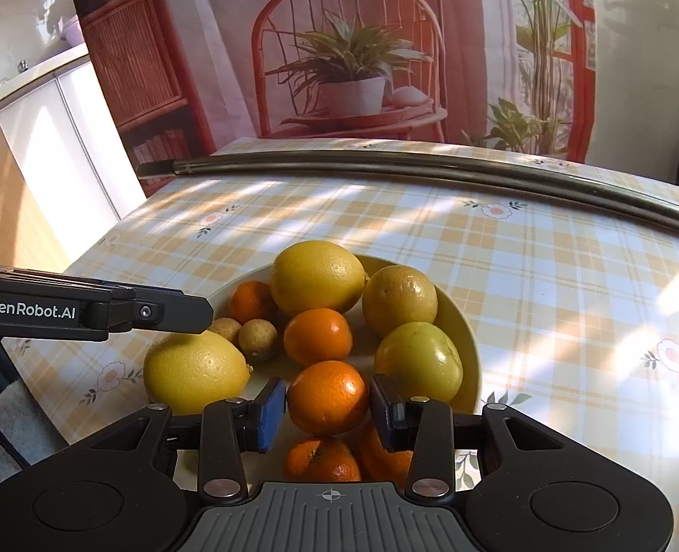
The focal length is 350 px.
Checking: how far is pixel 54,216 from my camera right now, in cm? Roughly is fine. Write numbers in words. Eighty-nine centimetres.
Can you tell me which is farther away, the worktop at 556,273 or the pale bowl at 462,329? The worktop.
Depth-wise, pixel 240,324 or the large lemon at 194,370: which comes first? The large lemon at 194,370.
